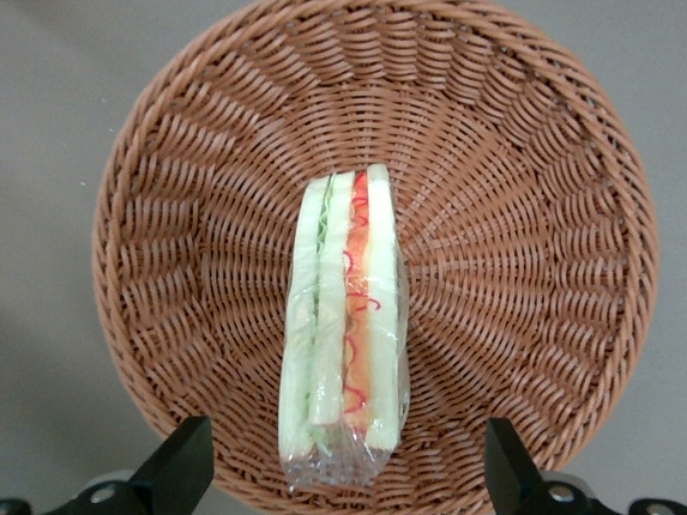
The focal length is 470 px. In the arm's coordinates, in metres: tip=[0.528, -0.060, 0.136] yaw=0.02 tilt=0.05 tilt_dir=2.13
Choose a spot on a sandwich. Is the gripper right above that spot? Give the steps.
Sandwich: pixel (342, 329)
Going straight down, the gripper lands at: (356, 403)
Offset right in the image ~ -0.006 m
Offset up in the image ~ 0.025 m
Image right, in the arm's axes = (cos(yaw), sin(yaw)) = (cos(0.02), sin(0.02)) = (1.000, 0.020)
Image up, in the arm's axes = (-sin(yaw), cos(yaw)) = (-0.020, 1.000)
Move = offset right * image right + offset up * image up = -0.006 * (1.000, 0.020) + 0.025 * (-0.020, 1.000) = (-0.007, 0.025) m
New position = tip + move = (0.528, -0.060) + (-0.007, 0.025) = (0.521, -0.035) m
Distance to move = sqrt((-0.007)**2 + 0.025**2) = 0.026 m
Lined up (within 0.02 m)? 0.026 >= 0.02, so no
